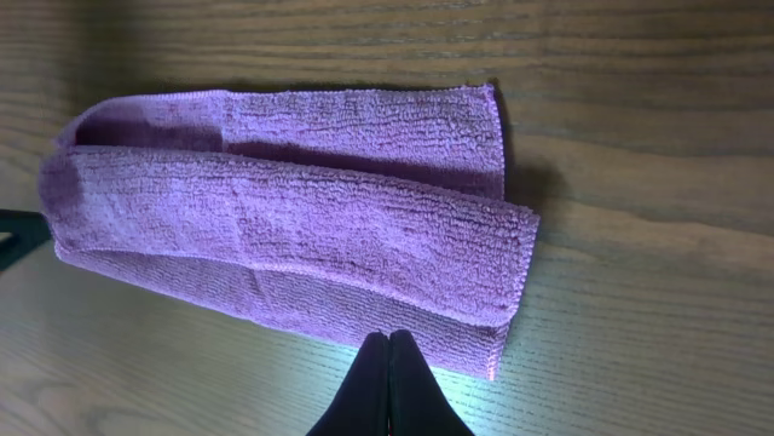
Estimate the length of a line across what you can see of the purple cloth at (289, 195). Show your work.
True span: about 12.9 cm
Edge pixels: (260, 323), (314, 92)
Span in pixels = sqrt((314 - 260)^2 + (323 - 92)^2) = 237 px
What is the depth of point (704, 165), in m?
0.145
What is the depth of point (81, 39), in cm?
25.0
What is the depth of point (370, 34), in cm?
18.1
